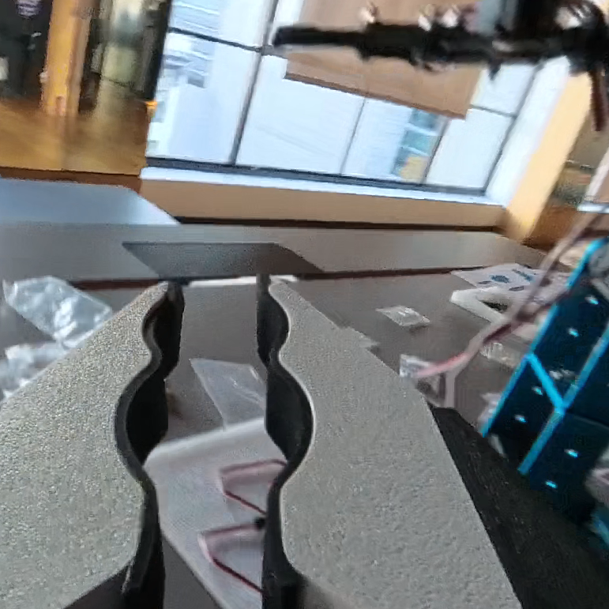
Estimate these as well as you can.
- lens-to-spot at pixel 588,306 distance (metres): 0.310
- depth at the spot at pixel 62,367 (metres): 0.100
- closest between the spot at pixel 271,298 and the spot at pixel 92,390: spot at pixel 92,390
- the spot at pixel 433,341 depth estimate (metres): 0.726
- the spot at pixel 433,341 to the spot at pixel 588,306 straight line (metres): 0.418
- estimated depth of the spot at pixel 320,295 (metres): 0.753
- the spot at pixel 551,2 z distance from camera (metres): 0.224
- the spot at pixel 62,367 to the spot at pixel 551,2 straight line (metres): 0.201
